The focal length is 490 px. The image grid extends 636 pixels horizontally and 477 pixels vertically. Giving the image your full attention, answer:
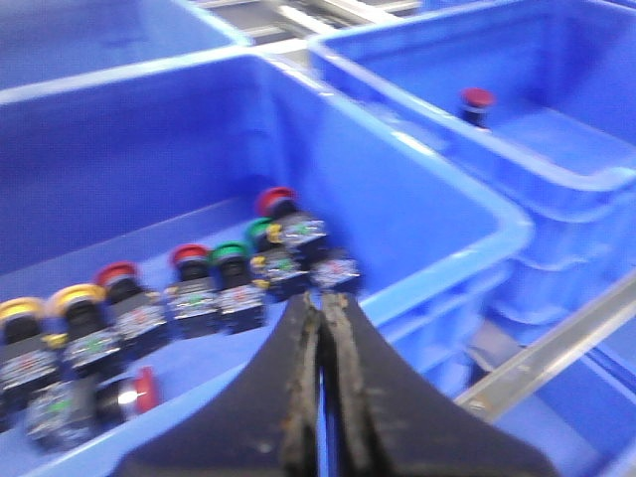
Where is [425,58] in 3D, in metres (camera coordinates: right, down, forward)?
(0.126, -0.189, 0.580)

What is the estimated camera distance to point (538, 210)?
330mm

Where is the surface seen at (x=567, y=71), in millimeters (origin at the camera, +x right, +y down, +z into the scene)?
(345, -204, 685)

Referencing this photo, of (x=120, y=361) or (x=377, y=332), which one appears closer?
(x=377, y=332)

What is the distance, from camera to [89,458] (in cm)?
16.8

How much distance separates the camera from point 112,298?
0.398 m

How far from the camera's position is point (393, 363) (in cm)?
8.5

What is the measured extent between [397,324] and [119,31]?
2.022ft

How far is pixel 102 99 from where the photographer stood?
41.1 centimetres

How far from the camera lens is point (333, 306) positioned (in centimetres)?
11.2

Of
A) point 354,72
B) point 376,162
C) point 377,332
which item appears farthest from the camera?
point 354,72

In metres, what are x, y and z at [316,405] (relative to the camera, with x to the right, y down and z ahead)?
(0.000, 0.037, 0.098)

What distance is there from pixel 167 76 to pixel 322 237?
19.5 centimetres

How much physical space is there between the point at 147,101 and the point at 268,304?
0.207m

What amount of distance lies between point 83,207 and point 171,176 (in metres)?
0.083

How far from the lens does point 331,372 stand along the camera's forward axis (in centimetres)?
9.9

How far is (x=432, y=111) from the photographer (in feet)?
1.253

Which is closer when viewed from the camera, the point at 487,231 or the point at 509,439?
the point at 509,439

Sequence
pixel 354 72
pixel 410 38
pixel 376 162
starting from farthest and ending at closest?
1. pixel 410 38
2. pixel 354 72
3. pixel 376 162

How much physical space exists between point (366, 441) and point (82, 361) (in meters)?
0.340

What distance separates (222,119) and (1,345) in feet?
0.867

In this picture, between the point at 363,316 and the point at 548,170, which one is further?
the point at 548,170

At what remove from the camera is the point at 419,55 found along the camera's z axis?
573 millimetres
